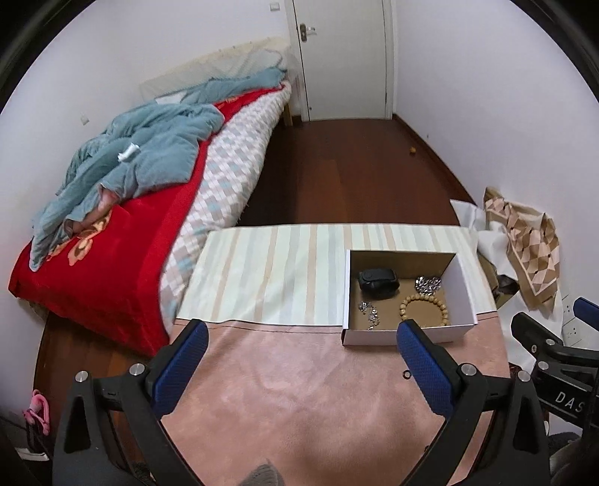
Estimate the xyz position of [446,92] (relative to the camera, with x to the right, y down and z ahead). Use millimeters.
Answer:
(908, -1011, 959)

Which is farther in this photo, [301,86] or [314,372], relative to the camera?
[301,86]

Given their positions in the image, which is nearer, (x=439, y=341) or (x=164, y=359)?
(x=164, y=359)

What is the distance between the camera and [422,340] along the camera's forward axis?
0.084m

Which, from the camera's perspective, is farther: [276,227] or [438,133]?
[438,133]

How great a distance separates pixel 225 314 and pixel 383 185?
1.208 m

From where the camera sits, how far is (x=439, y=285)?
343 mm

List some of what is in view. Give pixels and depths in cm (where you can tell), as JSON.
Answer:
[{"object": "open white cardboard box", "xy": [374, 337], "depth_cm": 26.8}, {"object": "striped cloth", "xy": [277, 269], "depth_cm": 40.5}, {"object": "bed", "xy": [124, 232], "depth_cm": 44.2}, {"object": "small ring", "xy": [406, 374]}]

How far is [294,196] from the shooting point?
126.7 cm

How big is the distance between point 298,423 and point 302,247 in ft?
0.987

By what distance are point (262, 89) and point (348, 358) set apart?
169.8 cm

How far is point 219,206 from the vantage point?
53.6 centimetres

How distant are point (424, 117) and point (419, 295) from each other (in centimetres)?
169.8

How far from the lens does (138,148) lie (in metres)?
0.589

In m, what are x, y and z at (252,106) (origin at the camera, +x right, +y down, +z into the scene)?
(-0.274, -0.823, 1.072)

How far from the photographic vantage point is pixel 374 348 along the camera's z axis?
0.299 meters

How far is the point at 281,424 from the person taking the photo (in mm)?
244

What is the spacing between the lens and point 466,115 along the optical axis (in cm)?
85.1
